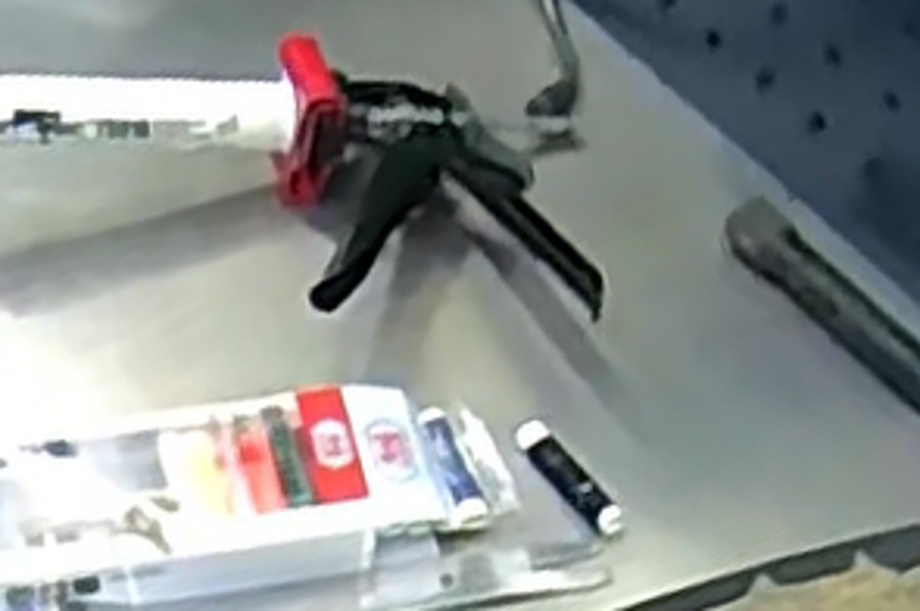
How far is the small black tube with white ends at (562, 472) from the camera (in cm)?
74.7
